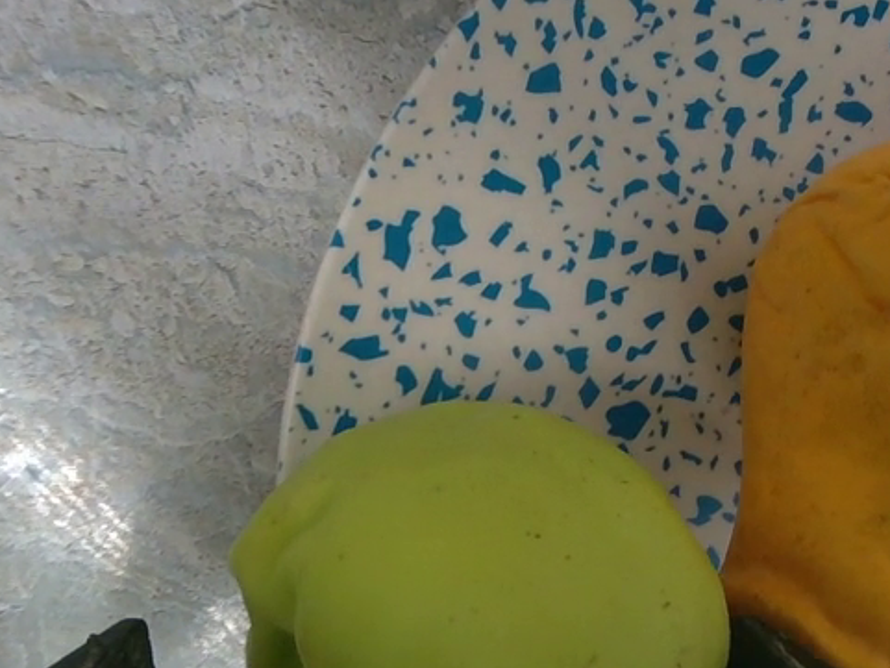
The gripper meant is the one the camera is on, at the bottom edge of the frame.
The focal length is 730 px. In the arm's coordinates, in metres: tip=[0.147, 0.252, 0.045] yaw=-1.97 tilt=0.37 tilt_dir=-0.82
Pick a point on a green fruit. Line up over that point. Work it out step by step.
Green fruit: pixel (480, 633)
Where the gripper would land: (436, 657)
Gap right in the image ≈ 0.000 m
Gap up in the image ≈ 0.014 m
Image right, in the arm's axes = (cos(yaw), sin(yaw)) = (cos(-1.97), sin(-1.97)) = (-0.389, -0.921)
Image up, in the arm's axes = (-sin(yaw), cos(yaw)) = (0.921, -0.389)
Move = gap right × image right + gap up × image up = 0.000 × (-0.389, -0.921) + 0.014 × (0.921, -0.389) = (0.013, -0.005) m
Target = tip + move = (0.147, 0.252) + (0.013, -0.005) = (0.160, 0.247) m
Distance to move = √(0.013² + (-0.005)²) = 0.014 m
Lined up already (within 0.02 m)? 0.014 < 0.02, so yes
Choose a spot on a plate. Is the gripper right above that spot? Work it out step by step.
Plate: pixel (563, 171)
Where the gripper would land: (436, 657)
Gap right in the image ≈ 0.027 m
Gap up in the image ≈ 0.069 m
Image right, in the arm's axes = (cos(yaw), sin(yaw)) = (cos(-1.97), sin(-1.97)) = (-0.389, -0.921)
Image up, in the arm's axes = (-sin(yaw), cos(yaw)) = (0.921, -0.389)
Move = gap right × image right + gap up × image up = 0.027 × (-0.389, -0.921) + 0.069 × (0.921, -0.389) = (0.053, -0.052) m
Target = tip + move = (0.147, 0.252) + (0.053, -0.052) = (0.200, 0.200) m
Distance to move = √(0.053² + (-0.052)²) = 0.074 m
Lined up (within 0.02 m)? 0.074 ≥ 0.02, so no
